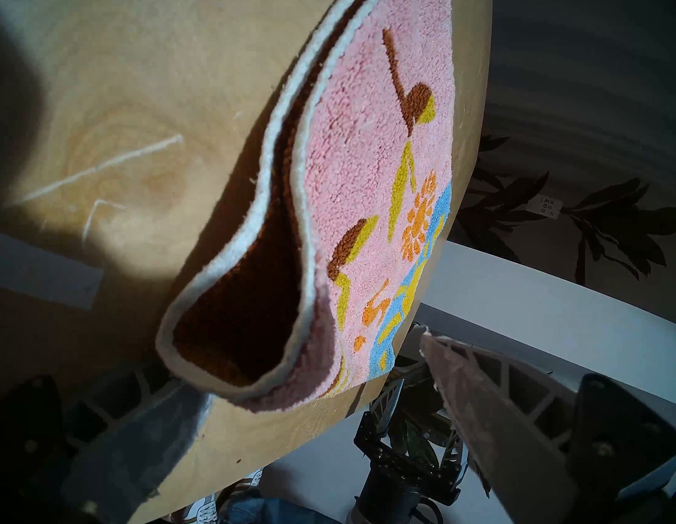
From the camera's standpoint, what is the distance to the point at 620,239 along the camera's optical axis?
98.9 cm

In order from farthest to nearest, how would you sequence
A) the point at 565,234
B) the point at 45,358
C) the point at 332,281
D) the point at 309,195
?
the point at 565,234 > the point at 332,281 > the point at 309,195 > the point at 45,358

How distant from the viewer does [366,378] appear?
31.1 centimetres

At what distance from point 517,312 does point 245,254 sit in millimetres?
863

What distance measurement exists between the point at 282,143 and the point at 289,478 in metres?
1.341

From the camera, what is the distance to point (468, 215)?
126.7 cm

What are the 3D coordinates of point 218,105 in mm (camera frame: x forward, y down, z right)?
(78, -43, -33)

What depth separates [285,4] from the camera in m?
0.082

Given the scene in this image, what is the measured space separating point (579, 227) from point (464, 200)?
458 millimetres

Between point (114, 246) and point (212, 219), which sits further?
point (212, 219)

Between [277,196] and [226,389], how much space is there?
0.060 meters

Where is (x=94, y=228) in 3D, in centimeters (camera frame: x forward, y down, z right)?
(6.0, -0.8, -5.5)

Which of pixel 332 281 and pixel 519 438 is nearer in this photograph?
pixel 519 438

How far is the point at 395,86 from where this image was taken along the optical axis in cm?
14.7

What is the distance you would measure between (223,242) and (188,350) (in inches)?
1.43

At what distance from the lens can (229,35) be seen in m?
0.072

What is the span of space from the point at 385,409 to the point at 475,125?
48.4cm

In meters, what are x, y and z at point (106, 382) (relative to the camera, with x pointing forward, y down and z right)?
(0.066, 0.031, -0.058)

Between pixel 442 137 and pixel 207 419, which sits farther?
pixel 442 137

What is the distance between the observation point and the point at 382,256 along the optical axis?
0.231 m

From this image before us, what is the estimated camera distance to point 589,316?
2.369 ft

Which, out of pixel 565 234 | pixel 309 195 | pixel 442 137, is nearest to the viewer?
pixel 309 195

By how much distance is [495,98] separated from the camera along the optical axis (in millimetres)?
1053
